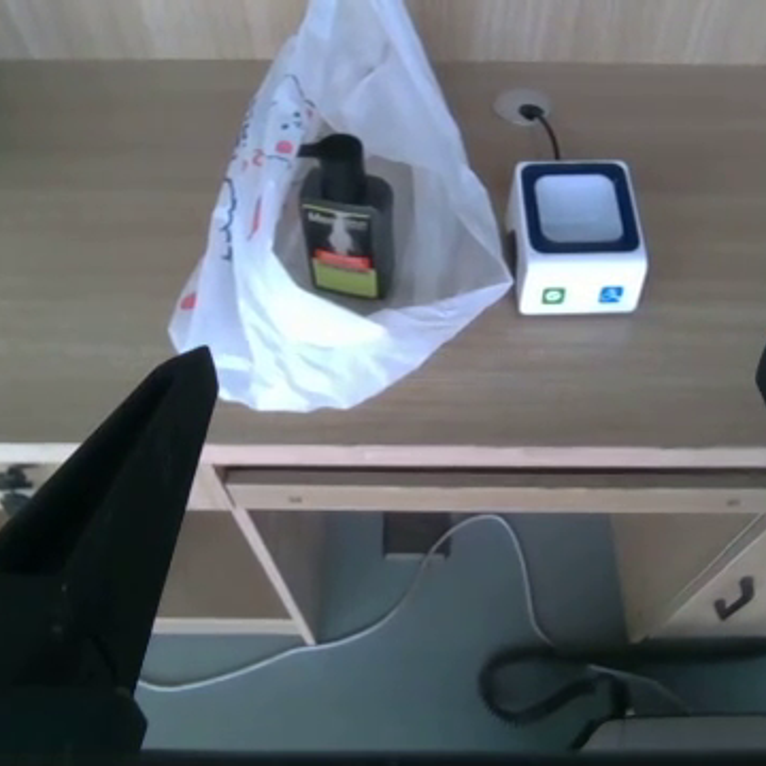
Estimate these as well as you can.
Query: As the camera sees it, how much left or right, up or down, and forward or back does the bottle at (345, 194) need to travel to get to the bag at (313, 350)? Measure in mm.
Result: Left 16 millimetres, then down 110 millimetres, then back 42 millimetres.
Query: Is the bottle wider than 200 millimetres in width?
Result: Nope.
